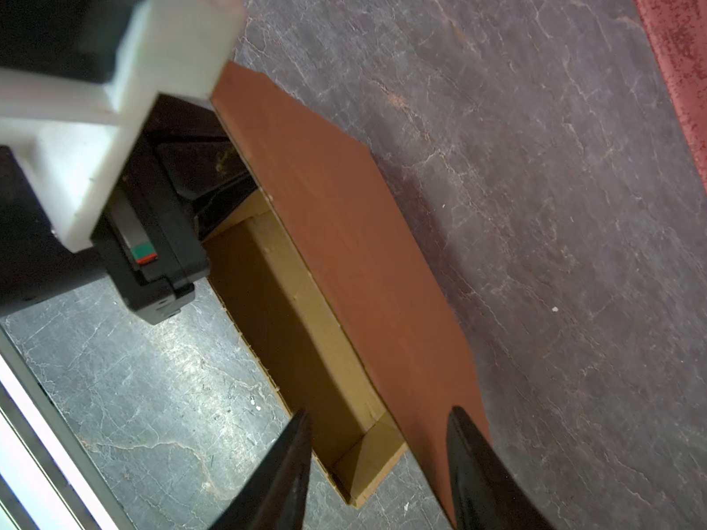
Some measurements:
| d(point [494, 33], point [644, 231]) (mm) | 288 |
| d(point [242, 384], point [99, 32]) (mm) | 255 |
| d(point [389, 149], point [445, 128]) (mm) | 65 |
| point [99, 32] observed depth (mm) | 53 |
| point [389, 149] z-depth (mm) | 285 |
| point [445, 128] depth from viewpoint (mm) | 295 |
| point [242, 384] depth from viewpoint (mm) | 265 |
